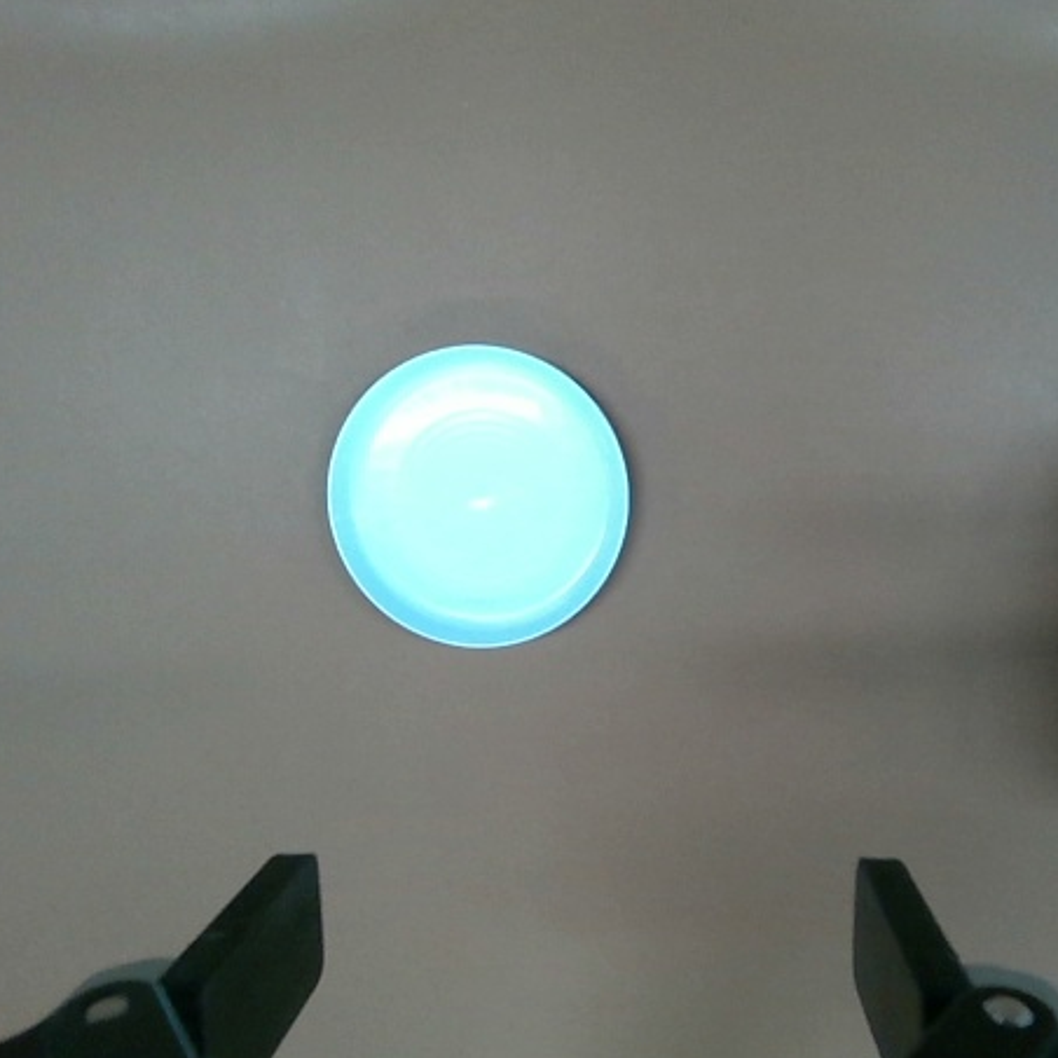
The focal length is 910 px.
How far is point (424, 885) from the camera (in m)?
0.611
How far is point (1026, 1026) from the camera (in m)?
0.101
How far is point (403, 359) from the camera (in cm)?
56.7
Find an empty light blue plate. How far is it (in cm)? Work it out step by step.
Pixel: (478, 492)
Edges: (326, 496), (630, 496)
Size in pixels = 630 - 326 = 304 px
True size ≈ 18.9 cm
Depth = focal length × true size / size in pixels = 910 × 18.9 / 304 = 56.6 cm
